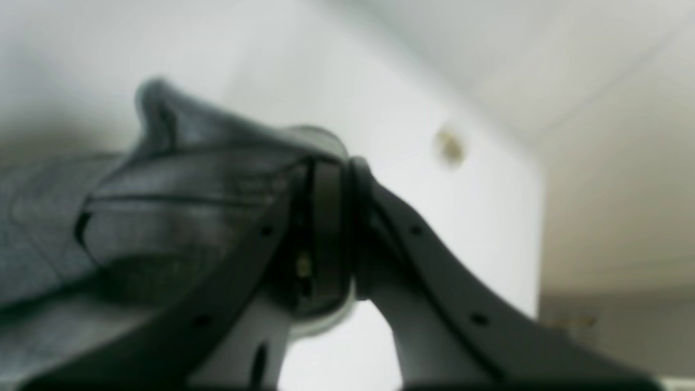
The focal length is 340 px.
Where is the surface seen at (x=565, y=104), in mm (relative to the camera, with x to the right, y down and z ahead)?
(394, -165, 617)

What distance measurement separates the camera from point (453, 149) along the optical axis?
1.728ft

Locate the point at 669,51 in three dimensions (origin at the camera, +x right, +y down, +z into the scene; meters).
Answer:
(0.473, -0.212, 0.498)

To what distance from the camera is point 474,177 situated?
531 millimetres

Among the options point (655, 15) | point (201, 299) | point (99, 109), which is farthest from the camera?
point (655, 15)

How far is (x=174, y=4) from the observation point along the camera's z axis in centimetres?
38.4

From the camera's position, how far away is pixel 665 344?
1.104 meters

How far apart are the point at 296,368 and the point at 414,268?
1.016 ft

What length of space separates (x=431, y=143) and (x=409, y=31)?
20.3 centimetres

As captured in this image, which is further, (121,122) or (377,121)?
(377,121)

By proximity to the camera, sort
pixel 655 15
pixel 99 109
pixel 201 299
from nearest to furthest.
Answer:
pixel 201 299, pixel 99 109, pixel 655 15

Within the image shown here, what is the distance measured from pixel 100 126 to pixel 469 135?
1.620 feet

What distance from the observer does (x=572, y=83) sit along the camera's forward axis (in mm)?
579

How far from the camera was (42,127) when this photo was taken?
29.4 centimetres

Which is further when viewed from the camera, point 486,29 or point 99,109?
point 486,29

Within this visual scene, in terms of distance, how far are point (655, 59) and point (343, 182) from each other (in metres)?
0.654

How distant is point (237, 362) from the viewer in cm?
6.0

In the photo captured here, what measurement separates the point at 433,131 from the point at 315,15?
9.40 inches

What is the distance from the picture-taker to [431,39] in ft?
1.869

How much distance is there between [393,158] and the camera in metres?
0.466

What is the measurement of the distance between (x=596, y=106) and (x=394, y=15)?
15.47 inches

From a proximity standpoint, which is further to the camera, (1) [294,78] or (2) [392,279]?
(1) [294,78]

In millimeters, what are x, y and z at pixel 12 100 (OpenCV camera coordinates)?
(-293, -83, 289)
